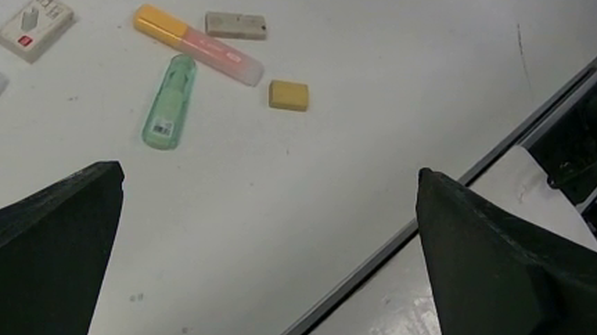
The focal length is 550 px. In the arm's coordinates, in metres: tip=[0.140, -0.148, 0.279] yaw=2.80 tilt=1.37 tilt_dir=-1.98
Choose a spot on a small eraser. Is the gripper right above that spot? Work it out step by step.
Small eraser: pixel (31, 32)
Going straight down, the gripper lands at: (162, 310)
Error right in the picture ≈ -0.125 m
Error up in the picture ≈ 0.196 m
Picture right, in the arm's axes = (cos(yaw), sin(yaw)) = (cos(2.80), sin(2.80)) = (-0.942, 0.335)
Picture up, in the arm's axes = (-sin(yaw), cos(yaw)) = (-0.335, -0.942)
Move = error right · picture right + error up · picture up = -0.125 · (-0.942, 0.335) + 0.196 · (-0.335, -0.942) = (0.052, -0.227) m
Goal = tip + move = (0.140, -0.148) + (0.052, -0.227) = (0.192, -0.375) m
Length of the move = √(0.052² + (-0.227)²) = 0.233 m
Lined up (within 0.02 m)? 0.233 ≥ 0.02, so no
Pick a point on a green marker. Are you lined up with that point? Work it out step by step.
Green marker: pixel (164, 126)
Going straight down, the gripper lands at: (162, 310)
Error right in the picture ≈ -0.016 m
Error up in the picture ≈ 0.133 m
Picture right, in the arm's axes = (cos(yaw), sin(yaw)) = (cos(2.80), sin(2.80)) = (-0.942, 0.335)
Picture up, in the arm's axes = (-sin(yaw), cos(yaw)) = (-0.335, -0.942)
Move = error right · picture right + error up · picture up = -0.016 · (-0.942, 0.335) + 0.133 · (-0.335, -0.942) = (-0.029, -0.131) m
Goal = tip + move = (0.140, -0.148) + (-0.029, -0.131) = (0.111, -0.279) m
Length of the move = √((-0.029)² + (-0.131)²) = 0.134 m
Lined up (within 0.02 m)? 0.134 ≥ 0.02, so no
